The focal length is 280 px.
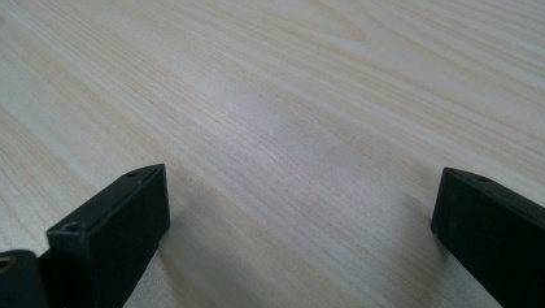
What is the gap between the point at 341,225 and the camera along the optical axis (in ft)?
0.32

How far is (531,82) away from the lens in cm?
12.8

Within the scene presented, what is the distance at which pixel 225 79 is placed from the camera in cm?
12.8

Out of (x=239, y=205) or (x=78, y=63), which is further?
(x=78, y=63)

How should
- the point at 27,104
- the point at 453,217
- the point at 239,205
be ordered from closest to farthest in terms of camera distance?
the point at 453,217 → the point at 239,205 → the point at 27,104

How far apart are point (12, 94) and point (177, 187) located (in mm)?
92

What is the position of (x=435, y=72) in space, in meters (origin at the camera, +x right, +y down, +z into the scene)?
(0.076, -0.038, 0.131)

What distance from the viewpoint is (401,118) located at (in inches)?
4.67

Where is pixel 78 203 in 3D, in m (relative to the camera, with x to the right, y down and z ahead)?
(-0.071, 0.018, 0.102)

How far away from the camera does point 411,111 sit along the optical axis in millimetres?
120

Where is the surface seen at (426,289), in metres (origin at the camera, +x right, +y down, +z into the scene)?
(0.049, 0.043, 0.089)

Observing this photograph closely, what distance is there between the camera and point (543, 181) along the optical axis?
0.347 feet

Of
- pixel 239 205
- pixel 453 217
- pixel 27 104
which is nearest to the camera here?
pixel 453 217

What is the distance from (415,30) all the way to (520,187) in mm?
87

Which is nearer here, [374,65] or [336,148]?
[336,148]

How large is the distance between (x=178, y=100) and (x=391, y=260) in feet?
0.34

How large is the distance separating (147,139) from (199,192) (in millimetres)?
33

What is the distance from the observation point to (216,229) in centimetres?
9.8

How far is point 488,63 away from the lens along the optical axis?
0.437ft

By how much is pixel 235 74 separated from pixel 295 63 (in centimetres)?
2.9

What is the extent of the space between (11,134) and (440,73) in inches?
7.43

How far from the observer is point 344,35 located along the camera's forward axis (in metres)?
0.14
